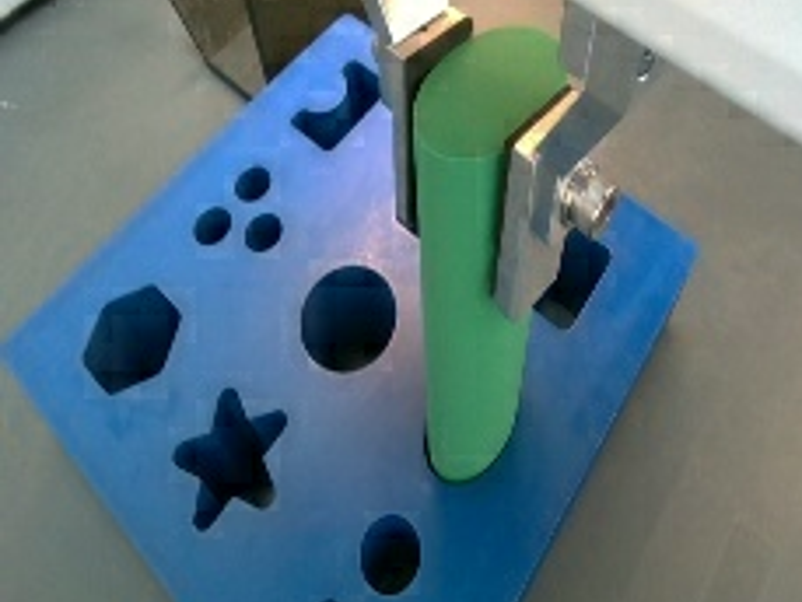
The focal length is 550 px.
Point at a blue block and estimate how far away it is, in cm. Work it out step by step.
Position in the image: (253, 474)
Opposite edges: (101, 253), (547, 543)
Size in the image = sqrt((547 - 101)^2 + (543 - 253)^2) = 532 px
True size ≈ 23.0 cm
Depth = focal length * true size / size in the image = 550 * 23.0 / 532 = 23.8 cm
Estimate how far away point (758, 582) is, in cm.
24.6
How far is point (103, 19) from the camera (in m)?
0.421
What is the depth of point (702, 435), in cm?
27.5
